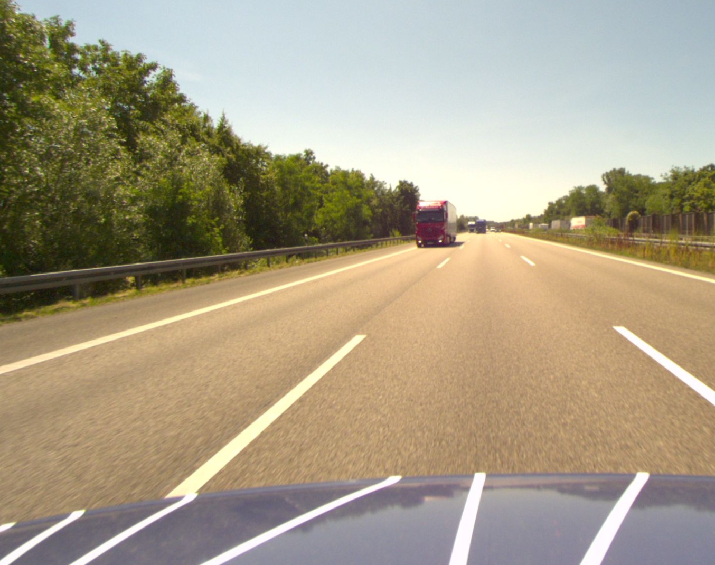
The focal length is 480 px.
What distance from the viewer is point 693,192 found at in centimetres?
5867

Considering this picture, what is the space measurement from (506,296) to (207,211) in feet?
47.8

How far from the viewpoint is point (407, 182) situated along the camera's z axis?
75.1 metres

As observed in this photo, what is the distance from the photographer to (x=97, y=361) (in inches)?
300

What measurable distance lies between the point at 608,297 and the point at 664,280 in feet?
12.8

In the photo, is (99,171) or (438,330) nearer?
(438,330)

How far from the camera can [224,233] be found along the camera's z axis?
22964 mm

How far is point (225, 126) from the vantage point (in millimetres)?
28640

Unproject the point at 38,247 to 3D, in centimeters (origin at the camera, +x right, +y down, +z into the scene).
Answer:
(-802, -105, 1526)

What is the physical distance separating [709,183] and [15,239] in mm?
70204

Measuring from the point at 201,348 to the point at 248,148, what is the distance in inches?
936

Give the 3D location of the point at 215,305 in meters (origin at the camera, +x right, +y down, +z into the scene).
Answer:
(-3.03, 0.47, 12.33)

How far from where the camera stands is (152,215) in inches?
742

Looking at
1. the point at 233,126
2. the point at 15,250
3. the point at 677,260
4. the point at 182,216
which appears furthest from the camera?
the point at 233,126

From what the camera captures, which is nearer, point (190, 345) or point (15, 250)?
point (190, 345)

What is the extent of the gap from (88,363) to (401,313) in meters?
4.77

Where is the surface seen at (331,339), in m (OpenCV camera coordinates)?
(-0.28, 0.85, 7.83)

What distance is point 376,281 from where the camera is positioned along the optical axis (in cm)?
1556

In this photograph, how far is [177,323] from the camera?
1024cm

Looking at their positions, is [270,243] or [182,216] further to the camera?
[270,243]

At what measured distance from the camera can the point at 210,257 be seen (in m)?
19.8

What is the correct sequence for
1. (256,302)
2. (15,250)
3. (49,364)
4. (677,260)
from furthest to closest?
(677,260) > (15,250) > (256,302) > (49,364)

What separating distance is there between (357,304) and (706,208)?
63566mm
